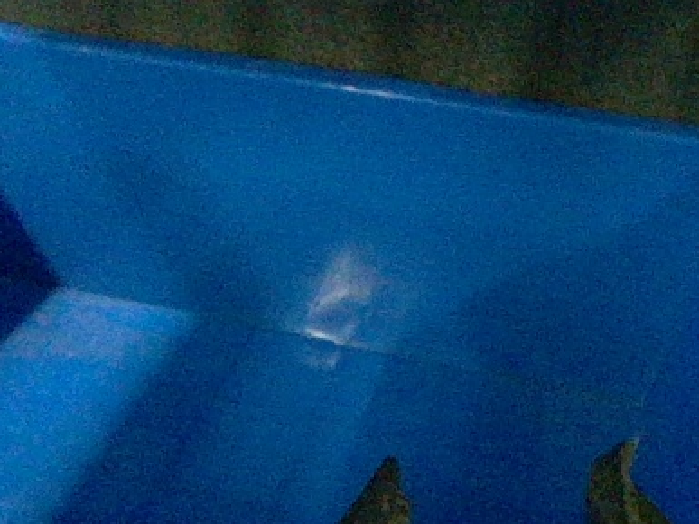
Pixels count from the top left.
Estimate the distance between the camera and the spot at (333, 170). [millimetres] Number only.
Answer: 368
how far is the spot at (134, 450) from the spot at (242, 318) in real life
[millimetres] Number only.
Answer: 102
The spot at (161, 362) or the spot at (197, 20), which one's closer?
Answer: spot at (197, 20)
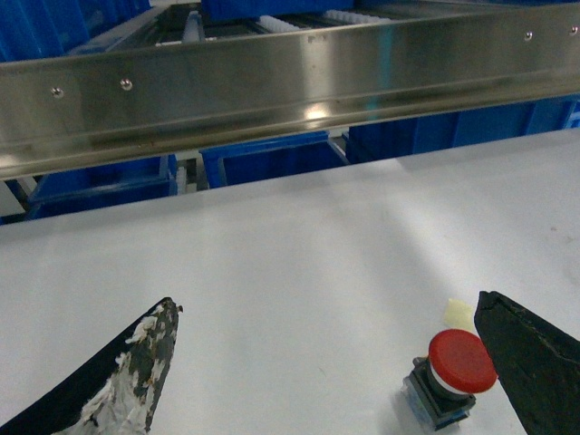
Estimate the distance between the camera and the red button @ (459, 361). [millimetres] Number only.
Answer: 204
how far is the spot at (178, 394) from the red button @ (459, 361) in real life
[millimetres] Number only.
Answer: 193
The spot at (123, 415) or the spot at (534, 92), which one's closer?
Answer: spot at (123, 415)
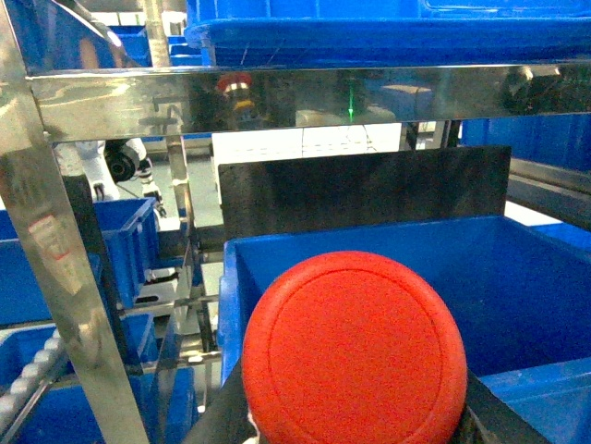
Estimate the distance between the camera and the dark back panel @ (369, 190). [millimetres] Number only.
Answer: 579
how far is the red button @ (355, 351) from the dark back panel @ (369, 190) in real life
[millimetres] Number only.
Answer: 530
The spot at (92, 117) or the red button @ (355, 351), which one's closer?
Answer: red button @ (355, 351)
